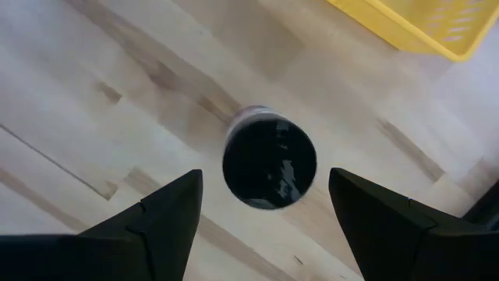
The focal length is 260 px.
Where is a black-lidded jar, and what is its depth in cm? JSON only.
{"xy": [269, 155], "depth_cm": 11.4}
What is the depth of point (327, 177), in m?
0.24
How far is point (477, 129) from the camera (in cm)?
23.2
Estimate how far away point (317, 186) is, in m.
0.24
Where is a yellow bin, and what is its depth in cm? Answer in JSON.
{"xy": [429, 26], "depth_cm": 20.4}
